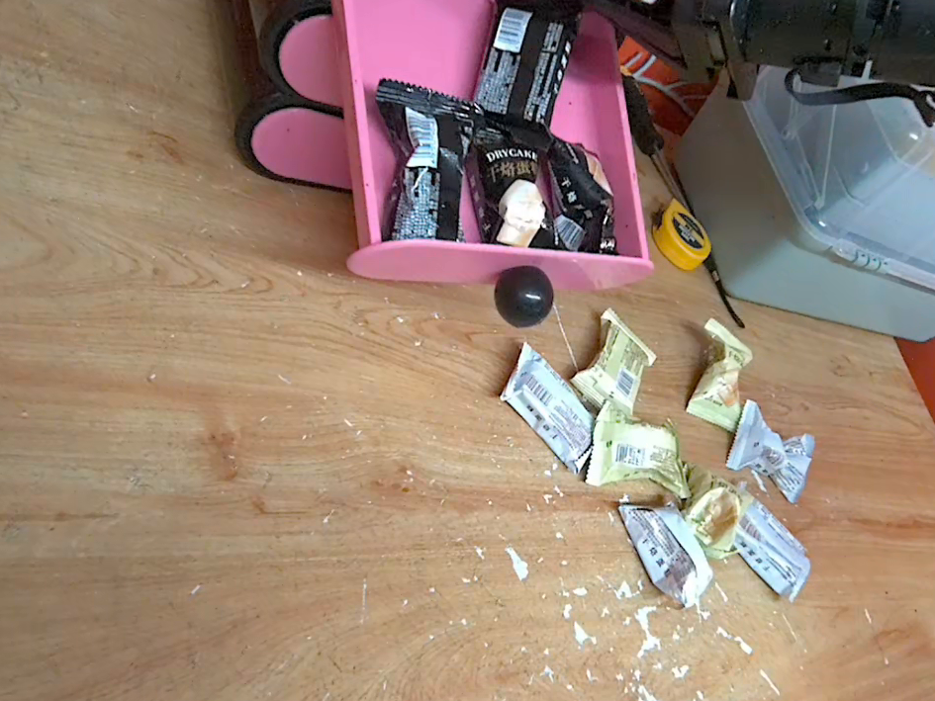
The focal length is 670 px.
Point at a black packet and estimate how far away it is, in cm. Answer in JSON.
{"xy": [428, 120], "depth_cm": 32.2}
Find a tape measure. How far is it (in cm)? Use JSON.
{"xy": [679, 235], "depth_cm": 61.9}
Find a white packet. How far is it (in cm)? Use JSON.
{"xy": [666, 544], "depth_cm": 42.8}
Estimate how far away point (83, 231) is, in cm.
32.6
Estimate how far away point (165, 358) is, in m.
0.32
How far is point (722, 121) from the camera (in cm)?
64.1
